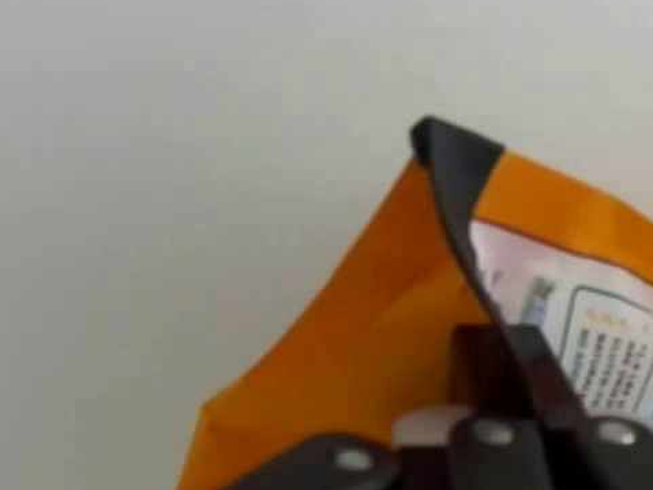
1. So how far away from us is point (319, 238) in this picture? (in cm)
23.5 cm
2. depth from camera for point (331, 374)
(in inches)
6.8 in
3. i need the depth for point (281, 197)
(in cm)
22.9 cm
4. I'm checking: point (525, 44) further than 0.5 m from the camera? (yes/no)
No
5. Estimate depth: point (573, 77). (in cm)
23.0 cm
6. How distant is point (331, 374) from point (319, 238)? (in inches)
2.6 in
